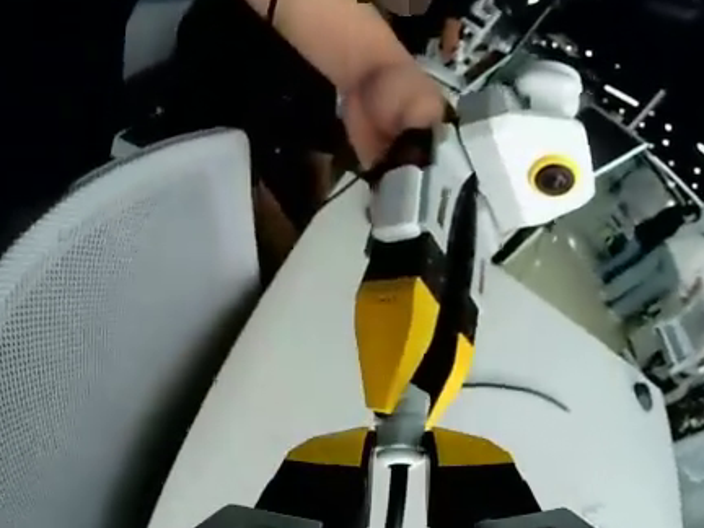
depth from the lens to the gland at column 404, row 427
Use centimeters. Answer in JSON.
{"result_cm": 10.6}
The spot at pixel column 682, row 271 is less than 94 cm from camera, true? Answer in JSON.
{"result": false}
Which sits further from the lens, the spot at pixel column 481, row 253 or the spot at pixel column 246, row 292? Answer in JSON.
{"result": "spot at pixel column 246, row 292"}
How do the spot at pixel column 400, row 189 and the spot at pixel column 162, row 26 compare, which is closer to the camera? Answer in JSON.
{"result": "spot at pixel column 400, row 189"}
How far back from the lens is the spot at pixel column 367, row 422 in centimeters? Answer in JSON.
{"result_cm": 33.0}
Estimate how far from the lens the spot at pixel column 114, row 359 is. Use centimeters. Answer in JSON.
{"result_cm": 22.3}
